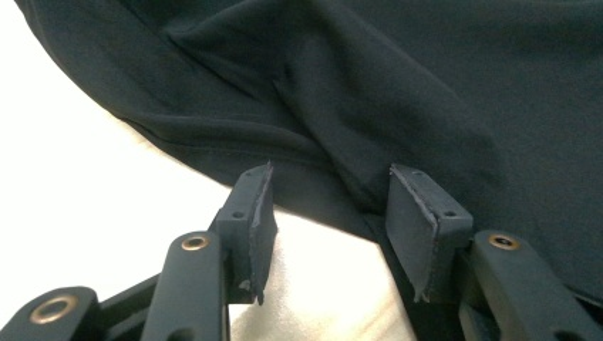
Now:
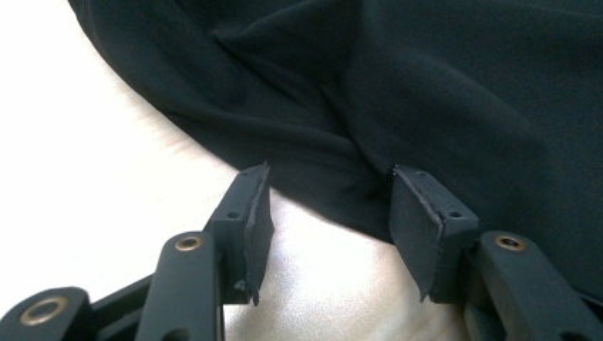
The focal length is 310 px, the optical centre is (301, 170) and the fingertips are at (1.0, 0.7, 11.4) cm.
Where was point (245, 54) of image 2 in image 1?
[198, 52]
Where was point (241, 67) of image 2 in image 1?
[194, 65]
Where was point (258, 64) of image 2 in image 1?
[211, 61]
